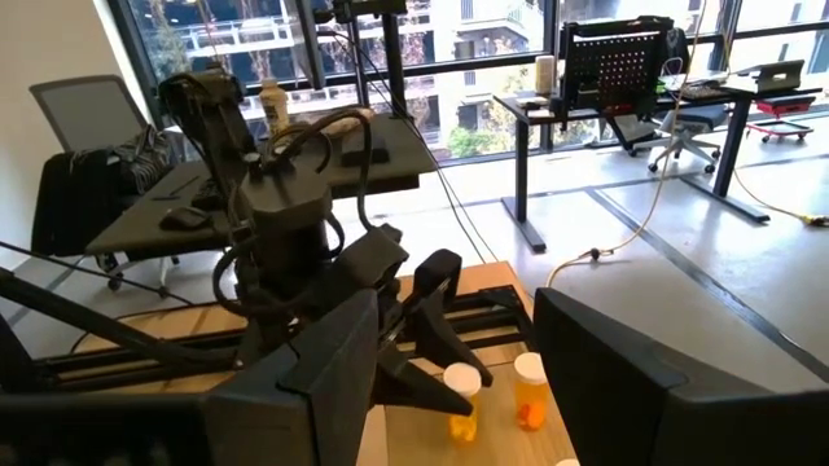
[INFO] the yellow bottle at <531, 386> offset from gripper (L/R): right: 0.07 metres
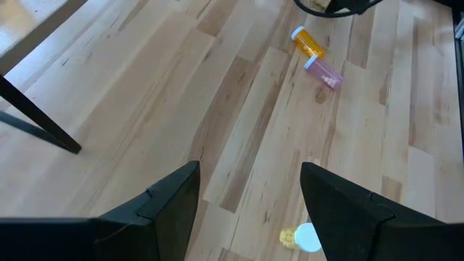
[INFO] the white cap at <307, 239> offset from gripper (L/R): right: 0.06 metres
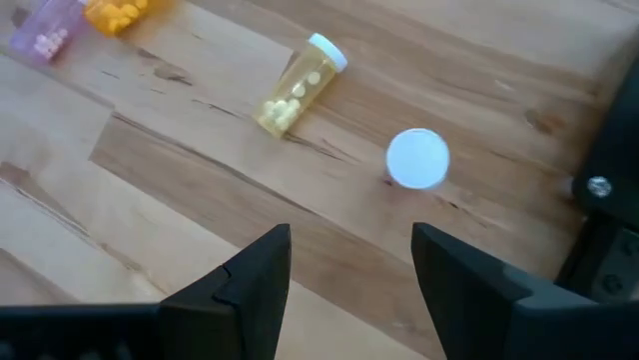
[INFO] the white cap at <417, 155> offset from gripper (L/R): right: 0.03 metres
